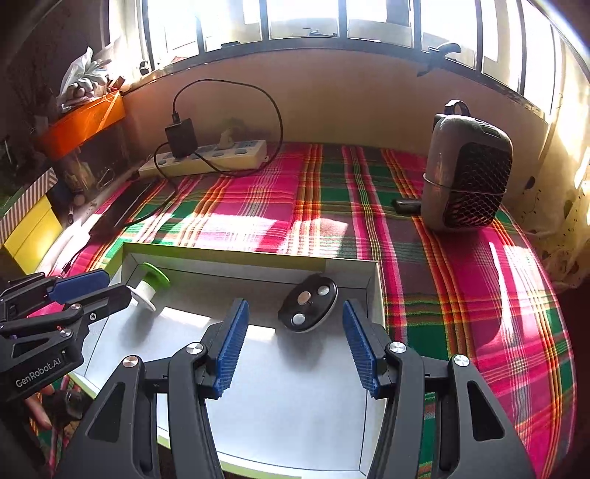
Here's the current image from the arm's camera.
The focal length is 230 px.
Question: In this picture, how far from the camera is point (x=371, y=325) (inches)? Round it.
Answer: 4in

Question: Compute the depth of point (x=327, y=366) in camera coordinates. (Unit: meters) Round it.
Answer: 0.14m

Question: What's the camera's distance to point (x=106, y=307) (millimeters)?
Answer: 103mm

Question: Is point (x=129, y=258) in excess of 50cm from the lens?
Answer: no

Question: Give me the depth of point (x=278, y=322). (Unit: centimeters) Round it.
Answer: 16cm

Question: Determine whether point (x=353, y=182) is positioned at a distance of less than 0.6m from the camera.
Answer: yes

